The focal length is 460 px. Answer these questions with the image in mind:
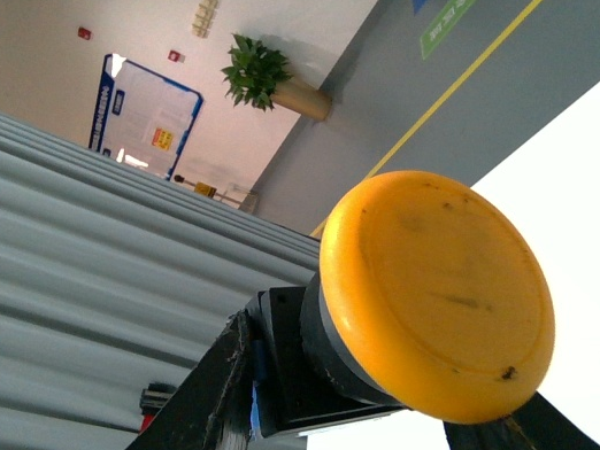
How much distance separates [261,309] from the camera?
9.8 cm

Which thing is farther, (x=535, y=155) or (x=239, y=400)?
(x=535, y=155)

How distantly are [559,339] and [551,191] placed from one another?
6.11 inches

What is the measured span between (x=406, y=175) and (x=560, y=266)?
1.401ft

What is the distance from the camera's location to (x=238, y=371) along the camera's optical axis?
0.260 feet

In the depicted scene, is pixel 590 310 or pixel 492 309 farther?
pixel 590 310

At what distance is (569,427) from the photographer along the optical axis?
6.8 cm

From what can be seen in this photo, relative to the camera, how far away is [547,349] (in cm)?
6.4

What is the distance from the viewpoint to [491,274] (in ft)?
0.216

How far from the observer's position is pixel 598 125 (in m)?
0.446

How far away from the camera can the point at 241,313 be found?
0.308ft

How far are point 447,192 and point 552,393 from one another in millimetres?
402

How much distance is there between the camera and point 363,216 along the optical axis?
64 mm

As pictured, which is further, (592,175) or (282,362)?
(592,175)

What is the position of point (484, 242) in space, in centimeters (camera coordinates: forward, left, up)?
(6.8, -2.7, -0.3)

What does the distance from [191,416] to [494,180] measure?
1.837ft

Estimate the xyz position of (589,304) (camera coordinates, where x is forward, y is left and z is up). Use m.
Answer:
(0.389, -0.247, -0.068)

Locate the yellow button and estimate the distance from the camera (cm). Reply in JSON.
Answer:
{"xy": [433, 294], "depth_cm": 6.1}
